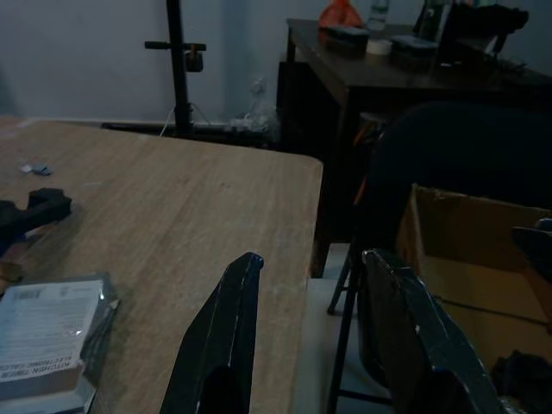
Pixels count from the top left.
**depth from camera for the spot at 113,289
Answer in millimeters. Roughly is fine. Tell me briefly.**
Approximately 305 mm.

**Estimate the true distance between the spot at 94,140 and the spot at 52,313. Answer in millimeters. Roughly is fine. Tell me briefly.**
Approximately 337 mm.

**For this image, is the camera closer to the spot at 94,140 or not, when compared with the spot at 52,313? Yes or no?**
No

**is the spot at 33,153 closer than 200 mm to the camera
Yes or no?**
No

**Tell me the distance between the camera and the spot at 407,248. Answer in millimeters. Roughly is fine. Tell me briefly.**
I'd estimate 666 mm.

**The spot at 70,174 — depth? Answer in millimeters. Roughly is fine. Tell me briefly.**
Around 448 mm.

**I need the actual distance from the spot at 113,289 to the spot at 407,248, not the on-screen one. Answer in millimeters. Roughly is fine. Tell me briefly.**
525 mm or so.

